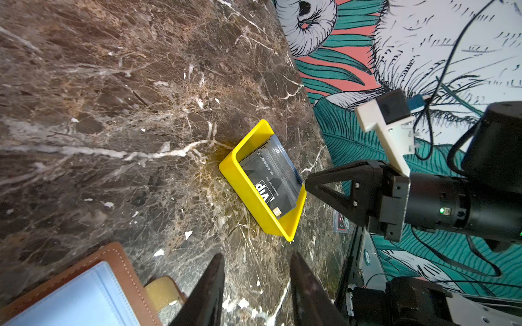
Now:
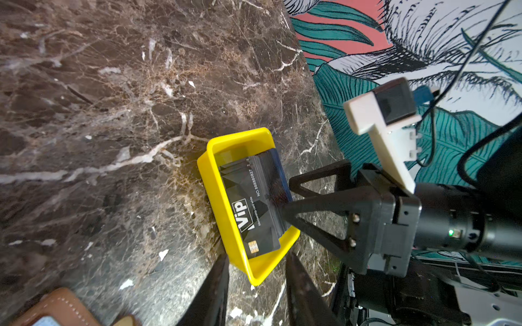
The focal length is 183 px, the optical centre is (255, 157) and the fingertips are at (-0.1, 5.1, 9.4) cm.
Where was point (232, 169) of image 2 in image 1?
[247, 161]
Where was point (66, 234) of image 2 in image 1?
[121, 200]
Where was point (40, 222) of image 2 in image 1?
[105, 187]
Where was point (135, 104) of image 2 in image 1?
[176, 110]
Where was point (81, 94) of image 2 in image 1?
[141, 98]
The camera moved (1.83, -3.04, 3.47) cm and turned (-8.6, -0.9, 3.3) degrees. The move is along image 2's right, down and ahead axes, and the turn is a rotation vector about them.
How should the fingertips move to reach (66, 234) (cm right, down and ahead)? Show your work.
In image 1: (121, 200)
Lens distortion: small
With the camera's turn undone = (121, 200) rotated by (8.6, 0.9, -3.3) degrees = (131, 179)
Disparity in x = 131 - 66 = 65 px
Pixels from centre = 131 - 255 = -124 px
Depth = (focal length * move right - pixels from centre * move ahead) / disparity = (183 * 1.83 - (-124) * 3.47) / 65 = (334.89 - (-430.28)) / 65 = 765.17 / 65 = 11.8 cm
Right of the camera ≈ -12.2 cm
Down from the camera ≈ 4.7 cm
Offset = (right, down, depth) - fingertips = (-12.2, 4.7, 11.8) - (-0.1, 5.1, 9.4) = (-12.1, -0.4, 2.4) cm
Between the fingers? no
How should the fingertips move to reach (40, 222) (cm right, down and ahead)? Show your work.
In image 1: (105, 187)
Lens distortion: small
With the camera's turn undone = (105, 187) rotated by (8.6, 0.9, -3.3) degrees = (113, 167)
Disparity in x = 113 - 40 = 73 px
Pixels from centre = 113 - 255 = -142 px
Depth = (focal length * move right - pixels from centre * move ahead) / disparity = (183 * 1.83 - (-142) * 3.47) / 73 = (334.89 - (-492.74)) / 73 = 827.63 / 73 = 11.3 cm
Right of the camera ≈ -13.3 cm
Down from the camera ≈ 3.8 cm
Offset = (right, down, depth) - fingertips = (-13.3, 3.8, 11.3) - (-0.1, 5.1, 9.4) = (-13.2, -1.3, 1.9) cm
Between the fingers? no
